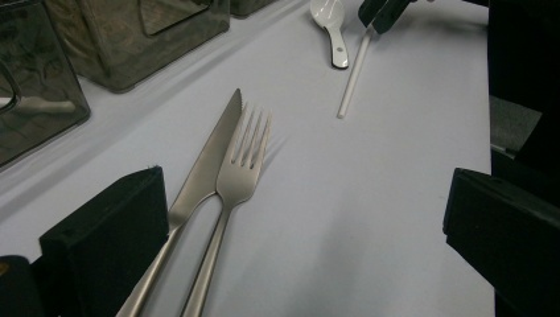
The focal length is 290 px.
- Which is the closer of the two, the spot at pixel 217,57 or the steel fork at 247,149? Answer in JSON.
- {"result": "steel fork at 247,149"}
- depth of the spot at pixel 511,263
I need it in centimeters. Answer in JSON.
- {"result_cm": 6.6}
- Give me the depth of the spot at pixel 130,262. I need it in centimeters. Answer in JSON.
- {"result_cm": 7.0}
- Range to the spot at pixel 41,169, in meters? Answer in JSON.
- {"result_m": 0.165}
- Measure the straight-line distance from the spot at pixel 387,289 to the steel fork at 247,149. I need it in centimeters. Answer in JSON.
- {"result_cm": 11.7}
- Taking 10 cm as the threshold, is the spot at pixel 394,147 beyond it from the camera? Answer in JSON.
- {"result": true}
